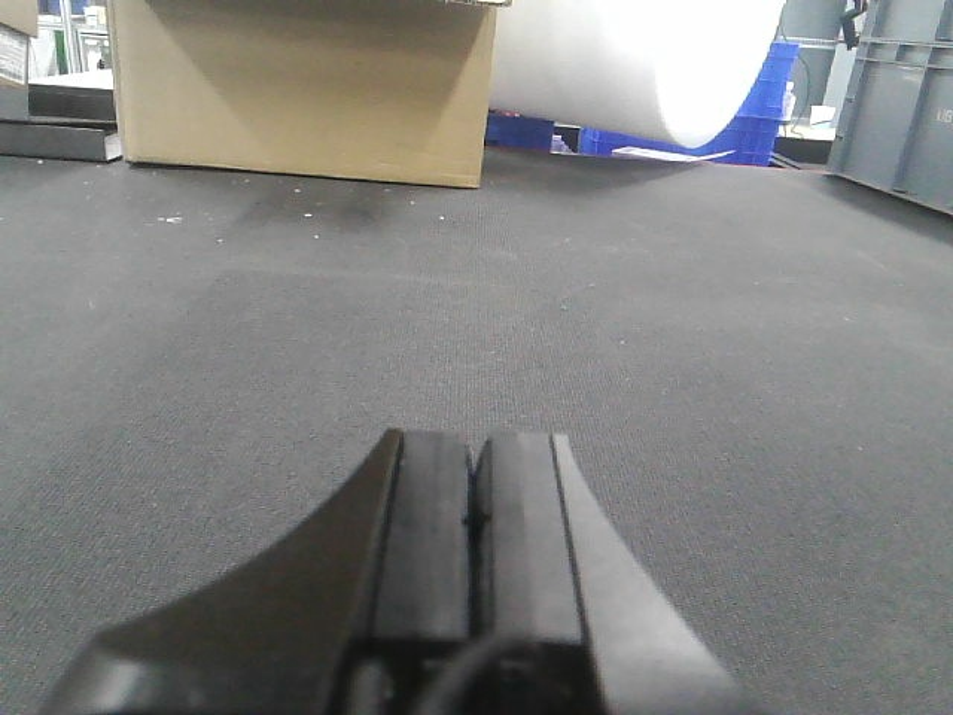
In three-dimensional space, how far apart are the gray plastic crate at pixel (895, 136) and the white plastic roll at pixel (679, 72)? 36.1cm
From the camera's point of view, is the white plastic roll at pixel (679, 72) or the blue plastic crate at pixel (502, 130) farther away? The blue plastic crate
